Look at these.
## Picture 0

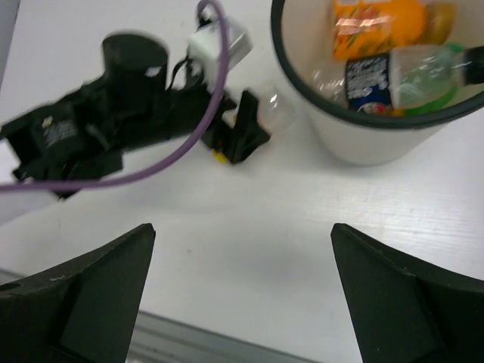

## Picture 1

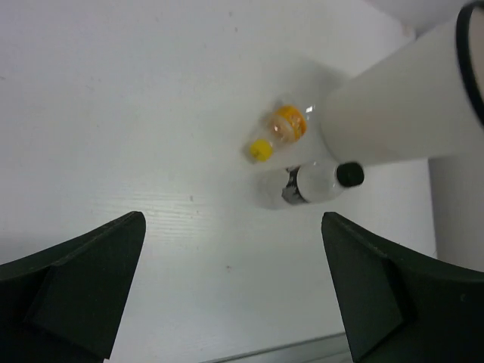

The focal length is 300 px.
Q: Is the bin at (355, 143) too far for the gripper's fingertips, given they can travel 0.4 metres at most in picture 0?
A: nope
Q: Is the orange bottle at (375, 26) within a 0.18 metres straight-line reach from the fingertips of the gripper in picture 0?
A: nope
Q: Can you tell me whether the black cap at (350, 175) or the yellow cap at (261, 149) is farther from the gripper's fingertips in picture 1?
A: the yellow cap
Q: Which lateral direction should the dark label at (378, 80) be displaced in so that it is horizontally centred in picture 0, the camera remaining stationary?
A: left
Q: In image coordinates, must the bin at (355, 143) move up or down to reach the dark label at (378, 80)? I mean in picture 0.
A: up
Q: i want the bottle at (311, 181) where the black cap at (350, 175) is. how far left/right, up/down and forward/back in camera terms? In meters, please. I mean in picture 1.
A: right: 0.036 metres, up: 0.006 metres, back: 0.036 metres
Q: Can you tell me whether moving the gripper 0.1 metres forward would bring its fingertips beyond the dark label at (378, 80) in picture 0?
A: nope
